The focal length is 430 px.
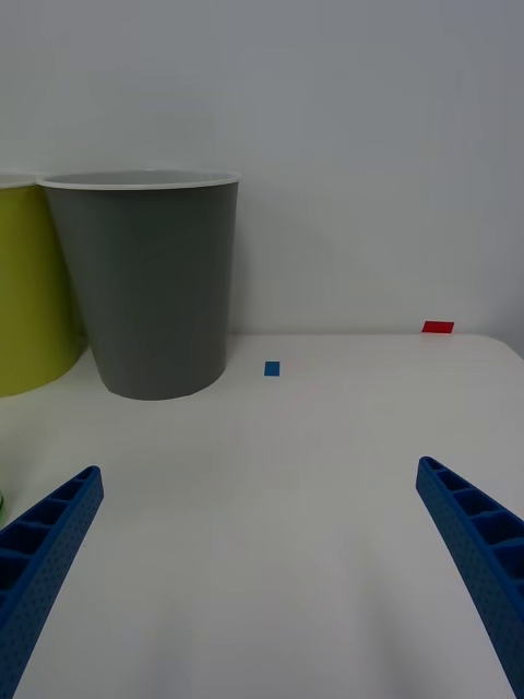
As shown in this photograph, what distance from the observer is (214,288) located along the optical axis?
18.19 inches

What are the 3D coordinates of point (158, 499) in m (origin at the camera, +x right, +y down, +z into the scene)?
(-0.081, 0.121, 0.353)

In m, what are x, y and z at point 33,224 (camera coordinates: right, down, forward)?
(-0.234, -0.134, 0.443)

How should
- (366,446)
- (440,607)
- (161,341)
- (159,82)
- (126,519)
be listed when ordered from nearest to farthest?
(440,607), (126,519), (366,446), (161,341), (159,82)

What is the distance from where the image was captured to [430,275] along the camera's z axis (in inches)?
24.05

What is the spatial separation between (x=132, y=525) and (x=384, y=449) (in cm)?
23.5

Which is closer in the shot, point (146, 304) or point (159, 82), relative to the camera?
point (146, 304)

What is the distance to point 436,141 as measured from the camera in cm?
52.7

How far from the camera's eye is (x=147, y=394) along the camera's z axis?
48.4cm

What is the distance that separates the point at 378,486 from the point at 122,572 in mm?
211

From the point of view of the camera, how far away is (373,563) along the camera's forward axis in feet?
0.977

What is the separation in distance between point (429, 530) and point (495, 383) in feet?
0.875

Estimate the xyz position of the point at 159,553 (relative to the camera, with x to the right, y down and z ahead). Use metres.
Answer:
(-0.070, 0.144, 0.307)

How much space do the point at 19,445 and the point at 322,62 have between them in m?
0.529

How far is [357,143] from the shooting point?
1.737ft

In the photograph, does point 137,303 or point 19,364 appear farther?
point 19,364

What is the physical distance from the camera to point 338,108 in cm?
51.1

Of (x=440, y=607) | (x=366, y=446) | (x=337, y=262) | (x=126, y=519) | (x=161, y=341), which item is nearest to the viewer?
(x=440, y=607)

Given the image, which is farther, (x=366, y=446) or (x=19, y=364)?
(x=19, y=364)

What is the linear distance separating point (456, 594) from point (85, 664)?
9.09 inches

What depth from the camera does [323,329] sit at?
2.138ft

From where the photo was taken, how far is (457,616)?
10.38 inches

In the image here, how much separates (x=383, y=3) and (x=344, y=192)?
198 mm
